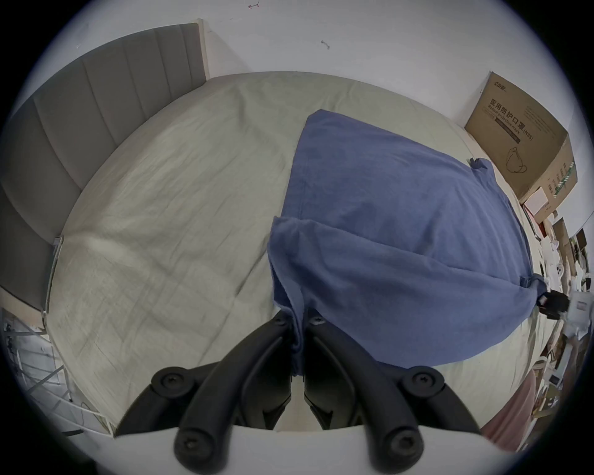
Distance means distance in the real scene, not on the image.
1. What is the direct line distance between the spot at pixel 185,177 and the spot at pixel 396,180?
Roughly 29.1 centimetres
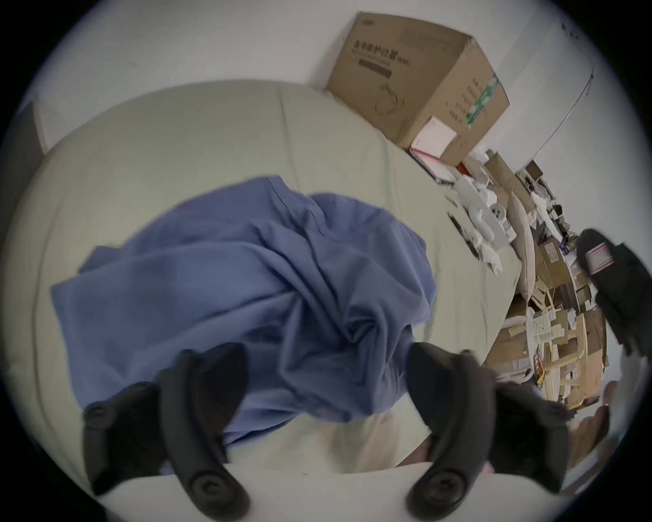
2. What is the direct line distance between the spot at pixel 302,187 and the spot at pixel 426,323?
Roughly 27.1 centimetres
